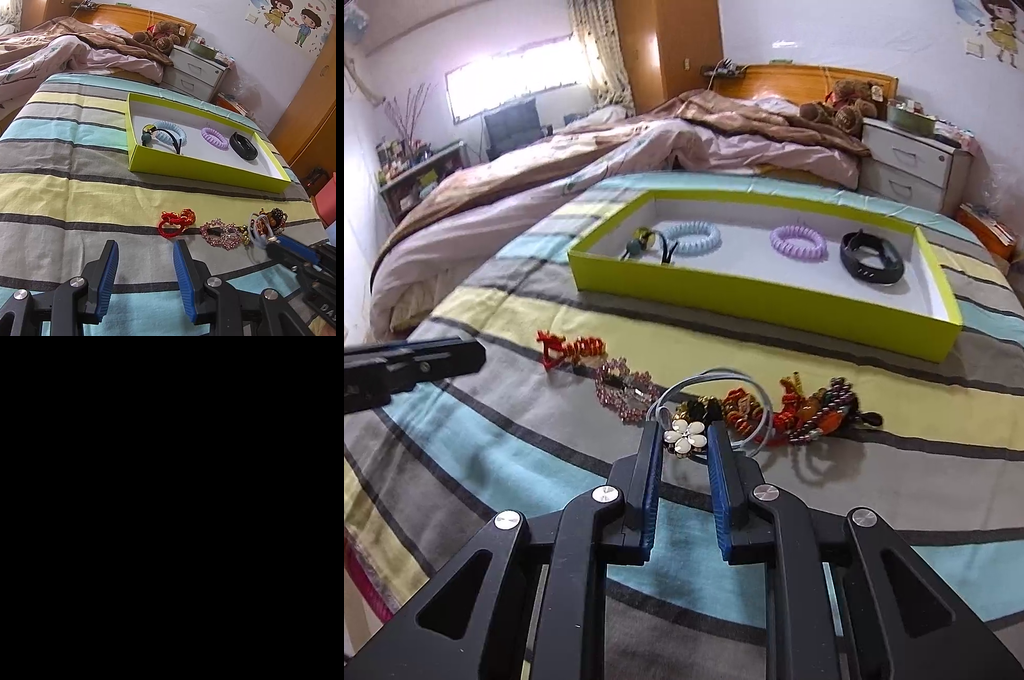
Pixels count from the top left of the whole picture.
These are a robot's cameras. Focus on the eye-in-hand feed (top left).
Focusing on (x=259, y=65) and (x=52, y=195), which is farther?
(x=259, y=65)

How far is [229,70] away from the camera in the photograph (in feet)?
4.830

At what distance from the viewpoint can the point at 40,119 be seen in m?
0.211

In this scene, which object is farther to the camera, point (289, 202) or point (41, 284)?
point (289, 202)

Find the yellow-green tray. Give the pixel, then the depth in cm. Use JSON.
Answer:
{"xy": [200, 170], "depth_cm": 22.7}

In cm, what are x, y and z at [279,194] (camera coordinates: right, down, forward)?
(20.9, 4.2, 31.6)

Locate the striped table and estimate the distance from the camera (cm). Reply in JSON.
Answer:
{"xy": [30, 195], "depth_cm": 13.3}

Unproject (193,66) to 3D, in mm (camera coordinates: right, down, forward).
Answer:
(191, -719, 1228)

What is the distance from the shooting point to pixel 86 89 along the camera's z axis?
32.7 cm

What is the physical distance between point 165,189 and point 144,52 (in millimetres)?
1193

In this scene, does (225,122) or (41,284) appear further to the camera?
(225,122)

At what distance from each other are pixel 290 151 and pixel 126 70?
3.473ft

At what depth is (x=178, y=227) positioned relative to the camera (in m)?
0.176

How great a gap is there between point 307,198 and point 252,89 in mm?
1473

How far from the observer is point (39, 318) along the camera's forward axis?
0.049 meters

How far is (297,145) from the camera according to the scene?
956mm

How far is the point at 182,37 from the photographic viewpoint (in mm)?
1368

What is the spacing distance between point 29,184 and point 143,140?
0.149 meters

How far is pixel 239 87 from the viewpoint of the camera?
4.998ft
